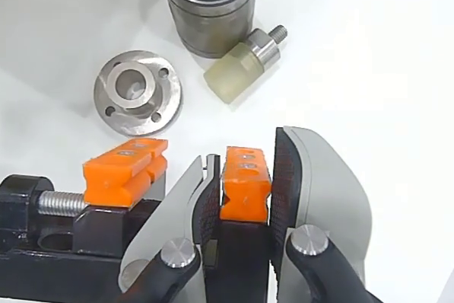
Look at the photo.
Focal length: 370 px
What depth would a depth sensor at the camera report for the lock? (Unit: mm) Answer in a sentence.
I don't see any lock in this image.
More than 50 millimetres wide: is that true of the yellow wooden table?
This photo doesn't show any yellow wooden table.
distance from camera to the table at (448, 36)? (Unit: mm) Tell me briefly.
263 millimetres.
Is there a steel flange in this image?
yes
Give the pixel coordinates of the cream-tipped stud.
(243, 64)
